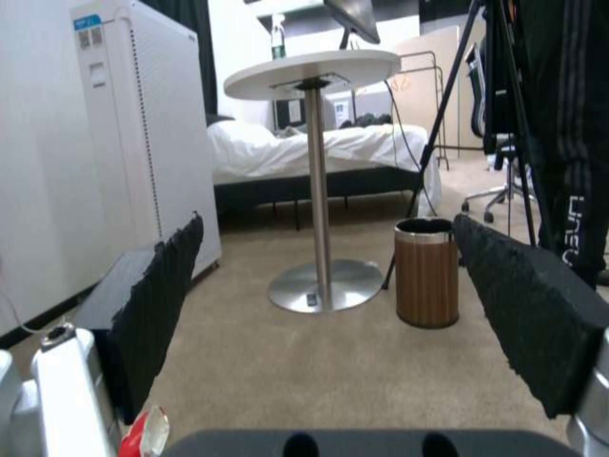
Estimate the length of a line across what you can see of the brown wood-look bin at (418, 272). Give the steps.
Physical span ≈ 20.5 cm
Opposite edges: (396, 273), (457, 272)
Span in the image = √((457 - 396)² + (273 - 272)²) = 61 px
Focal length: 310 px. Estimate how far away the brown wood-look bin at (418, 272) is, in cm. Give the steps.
Distance from the camera = focal length × physical span / span in the image = 310 × 20.5 / 61 = 104.2 cm
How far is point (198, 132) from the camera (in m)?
1.698
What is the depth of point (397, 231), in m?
1.127
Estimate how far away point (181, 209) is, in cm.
153.8
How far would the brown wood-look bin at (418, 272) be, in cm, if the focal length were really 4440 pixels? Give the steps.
Distance from the camera = focal length × physical span / span in the image = 4440 × 20.5 / 61 = 1492.1 cm
